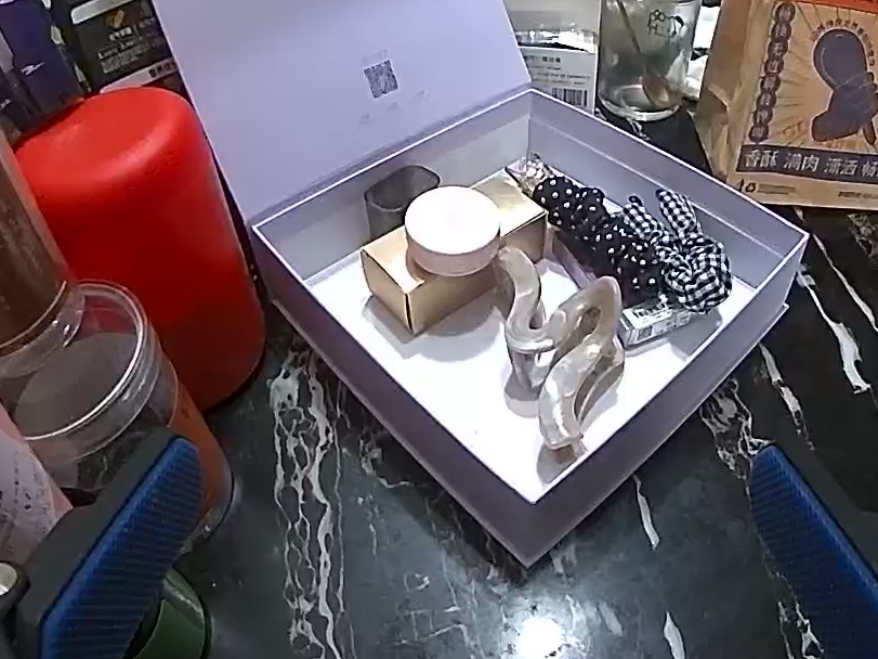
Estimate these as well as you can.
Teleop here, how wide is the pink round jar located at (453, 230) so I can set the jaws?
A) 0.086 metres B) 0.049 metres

B)

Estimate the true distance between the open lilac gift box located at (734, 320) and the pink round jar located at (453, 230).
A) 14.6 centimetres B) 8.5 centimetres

A)

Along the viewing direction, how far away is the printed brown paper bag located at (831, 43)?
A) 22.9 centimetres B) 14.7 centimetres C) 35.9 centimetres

C)

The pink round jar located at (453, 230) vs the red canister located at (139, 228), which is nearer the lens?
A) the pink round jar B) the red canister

B)

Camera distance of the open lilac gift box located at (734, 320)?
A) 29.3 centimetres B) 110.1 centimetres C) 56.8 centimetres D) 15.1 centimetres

A)

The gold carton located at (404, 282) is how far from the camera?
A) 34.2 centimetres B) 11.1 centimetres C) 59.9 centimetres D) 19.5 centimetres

A)

